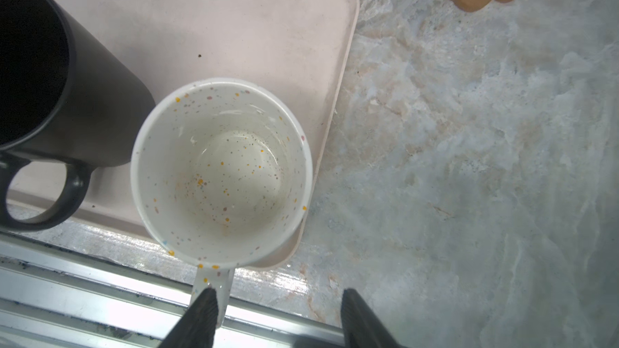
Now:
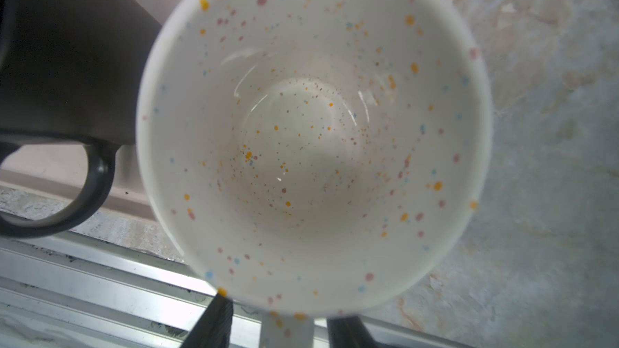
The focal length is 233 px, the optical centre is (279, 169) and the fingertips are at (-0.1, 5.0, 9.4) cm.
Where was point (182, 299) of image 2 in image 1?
[131, 302]
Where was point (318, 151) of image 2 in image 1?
[251, 182]
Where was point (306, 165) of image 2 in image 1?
[242, 191]
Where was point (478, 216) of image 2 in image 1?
[360, 234]
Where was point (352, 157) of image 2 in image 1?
[274, 187]
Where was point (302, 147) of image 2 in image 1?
[240, 178]
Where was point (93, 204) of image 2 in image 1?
[67, 211]
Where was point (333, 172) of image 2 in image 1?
[261, 197]
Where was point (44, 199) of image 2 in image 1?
[16, 207]
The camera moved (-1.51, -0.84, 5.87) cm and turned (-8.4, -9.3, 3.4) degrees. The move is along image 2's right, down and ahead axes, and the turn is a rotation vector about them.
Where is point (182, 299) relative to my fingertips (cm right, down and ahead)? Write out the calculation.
Same point in image 1: (131, 302)
Lens distortion: small
Corrected for the turn = (131, 302) rotated by (8.4, 9.3, -3.4) degrees = (193, 258)
Shift in y = 258 - 299 = -41 px
Pixels from centre = 258 - 169 = 89 px
Depth = (focal length * move down - pixels from centre * move ahead) / shift = (233 * (-0.84) - 89 * 5.87) / (-41) = (-195.72 - 522.43) / (-41) = -718.15 / (-41) = 17.5 cm
Right of the camera ≈ -7.2 cm
Down from the camera ≈ 9.2 cm
From the fingertips = (right, down, depth) - fingertips = (-7.2, 9.2, 17.5) - (-0.1, 5.0, 9.4) = (-7.1, 4.2, 8.1) cm
Would closing now pinch that exact spot? no
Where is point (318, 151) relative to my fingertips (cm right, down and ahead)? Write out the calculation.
Same point in image 1: (251, 182)
Lens distortion: small
Corrected for the turn = (251, 182) rotated by (8.4, 9.3, -3.4) degrees = (289, 148)
Shift in x = 289 - 318 = -29 px
Pixels from centre = 289 - 279 = 10 px
Depth = (focal length * move right - pixels from centre * move ahead) / shift = (233 * (-1.51) - 10 * 5.87) / (-29) = (-351.83 - 58.7) / (-29) = -410.53 / (-29) = 14.2 cm
Right of the camera = (x - centre x) * depth / focal length = (318 - 279) * 14.2 / 233 = 2.4 cm
Down from the camera = (y - centre y) * depth / focal length = (151 - 169) * 14.2 / 233 = -1.1 cm
From the fingertips = (right, down, depth) - fingertips = (2.4, -1.1, 14.2) - (-0.1, 5.0, 9.4) = (2.5, -6.1, 4.8) cm
Would closing now pinch that exact spot? no
